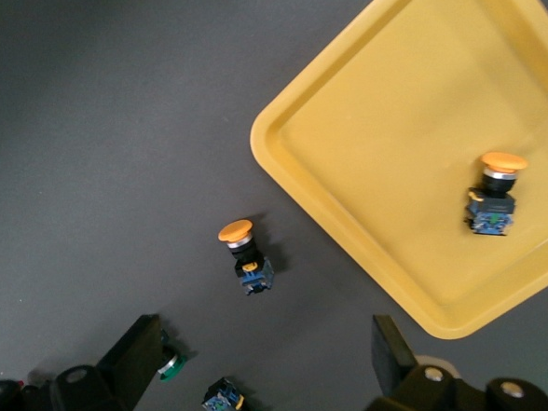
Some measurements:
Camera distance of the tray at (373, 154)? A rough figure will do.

Approx. 37 centimetres

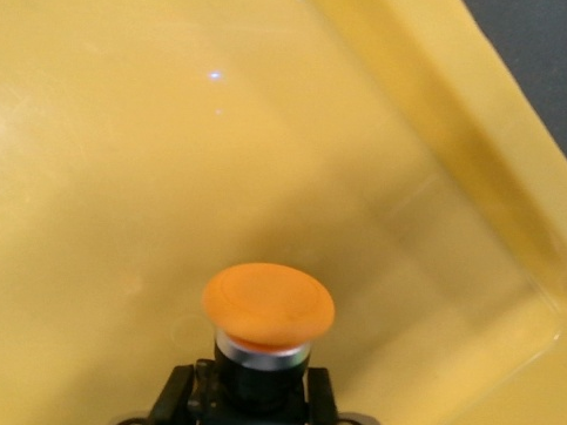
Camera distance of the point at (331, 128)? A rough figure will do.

Approx. 15 centimetres

